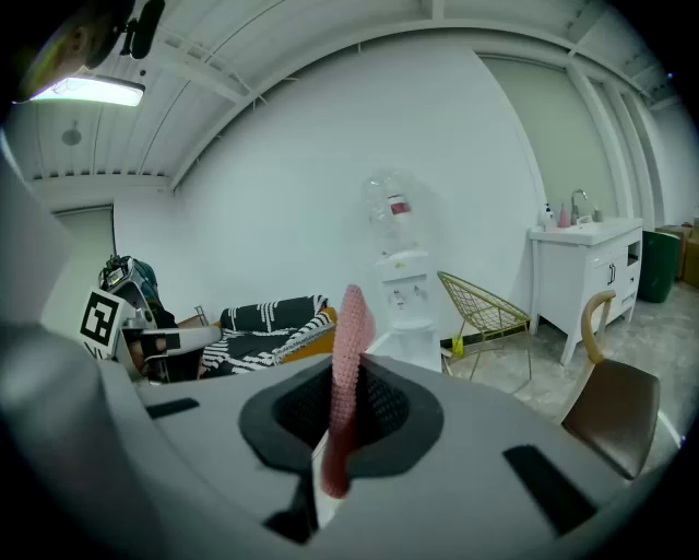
Give me the depth of the pink cloth at pixel 352,323. (Unit: inches) Answer: 3.7
Of point 248,303 and point 310,181, which one is farther from the camera? Answer: point 248,303
If I drew a straight line from the pink cloth at pixel 352,323 to point 358,364, how long would it be? (Unit: inches) Answer: 0.9
distance camera point 237,146
(Unit: inches) Answer: 55.6
